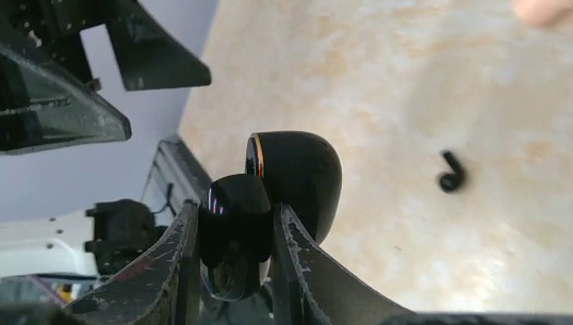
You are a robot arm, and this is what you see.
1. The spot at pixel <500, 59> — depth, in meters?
0.310
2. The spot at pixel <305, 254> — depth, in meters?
0.101
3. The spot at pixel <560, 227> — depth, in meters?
0.262
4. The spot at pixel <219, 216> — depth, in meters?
0.129
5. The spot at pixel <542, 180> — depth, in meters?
0.275
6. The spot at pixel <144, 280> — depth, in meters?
0.085
